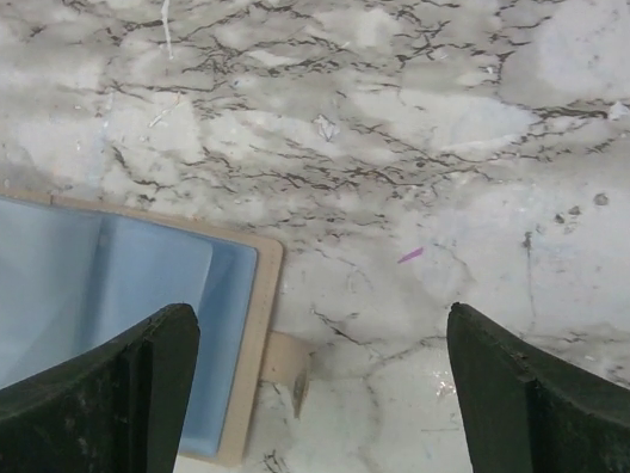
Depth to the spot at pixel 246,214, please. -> 22.6 cm
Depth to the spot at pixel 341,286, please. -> 22.5 cm
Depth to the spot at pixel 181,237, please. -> 22.7 cm
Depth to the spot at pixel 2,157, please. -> 23.3 cm
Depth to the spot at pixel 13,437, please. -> 6.7 cm
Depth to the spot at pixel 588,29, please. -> 21.0 cm
